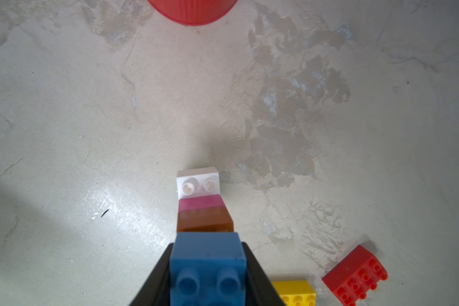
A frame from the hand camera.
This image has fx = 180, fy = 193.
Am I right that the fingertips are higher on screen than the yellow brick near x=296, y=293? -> yes
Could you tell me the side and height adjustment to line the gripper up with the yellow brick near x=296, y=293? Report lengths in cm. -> right: 10.3 centimetres, down: 13.9 centimetres
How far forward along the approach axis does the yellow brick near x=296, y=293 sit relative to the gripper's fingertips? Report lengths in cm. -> 5.5 centimetres
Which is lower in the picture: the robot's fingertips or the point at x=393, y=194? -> the robot's fingertips
